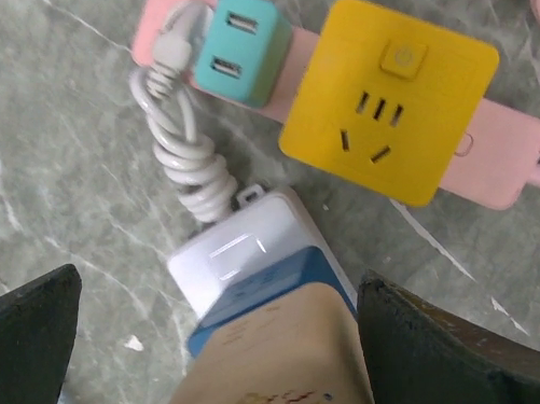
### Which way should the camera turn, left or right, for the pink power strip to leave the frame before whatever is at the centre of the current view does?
left

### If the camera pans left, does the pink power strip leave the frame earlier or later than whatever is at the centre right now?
earlier

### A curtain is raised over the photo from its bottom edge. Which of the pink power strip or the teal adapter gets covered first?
the pink power strip

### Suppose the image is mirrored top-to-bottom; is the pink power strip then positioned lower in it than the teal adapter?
no

